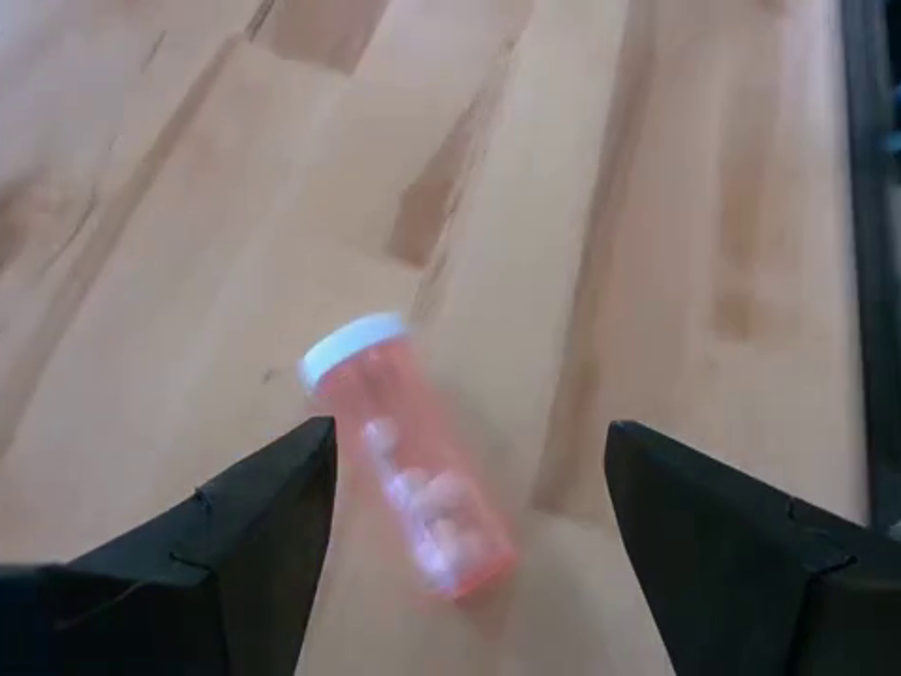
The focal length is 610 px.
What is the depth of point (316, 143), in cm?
19.2
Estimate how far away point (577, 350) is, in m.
0.18
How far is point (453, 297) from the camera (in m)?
0.18
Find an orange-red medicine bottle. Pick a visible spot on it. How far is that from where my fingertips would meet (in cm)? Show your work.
Where the fingertips would meet: at (484, 449), depth: about 11.0 cm
Orange-red medicine bottle: at (415, 477), depth: about 14.7 cm
Ahead = object depth - fingertip depth = 14.7 - 11.0 = 3.7 cm
Right of the fingertips: about -1.3 cm
Down from the fingertips: about 1.4 cm
Total distance = sqrt(ahead^2 + right^2 + down^2) = sqrt(3.7^2 + (-1.3)^2 + 1.4^2) = 4.2 cm
